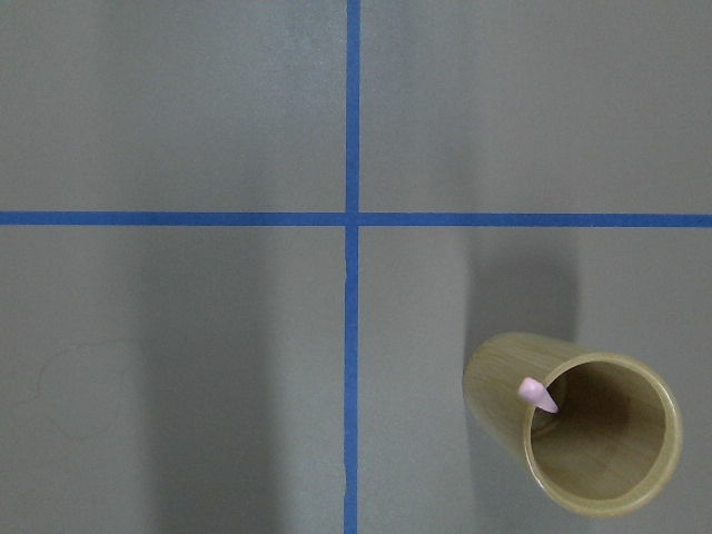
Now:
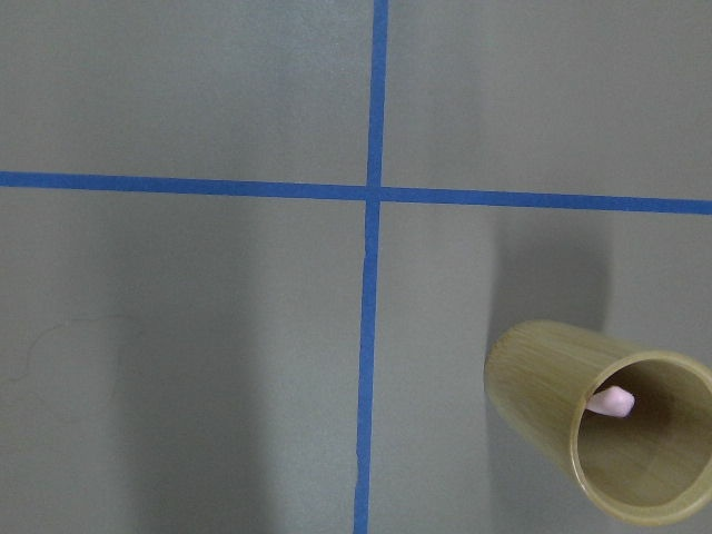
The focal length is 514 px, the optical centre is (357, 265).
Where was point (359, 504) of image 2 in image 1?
[349, 513]
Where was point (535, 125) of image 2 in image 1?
[500, 150]
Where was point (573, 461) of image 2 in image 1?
[528, 457]
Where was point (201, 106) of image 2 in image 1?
[193, 146]
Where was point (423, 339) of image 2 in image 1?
[403, 354]
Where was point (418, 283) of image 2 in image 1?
[397, 300]
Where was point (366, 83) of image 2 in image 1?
[342, 120]
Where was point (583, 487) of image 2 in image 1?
[539, 482]
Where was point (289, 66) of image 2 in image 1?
[272, 107]
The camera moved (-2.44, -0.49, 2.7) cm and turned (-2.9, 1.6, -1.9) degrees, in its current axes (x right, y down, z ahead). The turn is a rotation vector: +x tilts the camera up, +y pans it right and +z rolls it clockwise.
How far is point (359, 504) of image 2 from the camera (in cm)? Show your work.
In image 1: (349, 513)
Lens distortion: small
Without the rotation = (349, 513) rotated by (2.9, -1.6, 1.9) degrees = (327, 481)
Shift in x = 327 - 359 = -32 px
Pixels from centre = 327 - 357 = -30 px
Depth = (focal length * move right - pixels from centre * move ahead) / shift = (514 * (-2.44) - (-30) * 2.7) / (-32) = (-1254.16 - (-81)) / (-32) = -1173.16 / (-32) = 36.7 cm
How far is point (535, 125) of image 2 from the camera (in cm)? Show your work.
In image 1: (500, 150)
Lens distortion: small
Without the rotation = (500, 150) rotated by (2.9, -1.6, 1.9) degrees = (490, 128)
Shift in x = 490 - 535 = -45 px
Pixels from centre = 490 - 357 = 133 px
Depth = (focal length * move right - pixels from centre * move ahead) / shift = (514 * (-2.44) - 133 * 2.7) / (-45) = (-1254.16 - 359.1) / (-45) = -1613.26 / (-45) = 35.9 cm
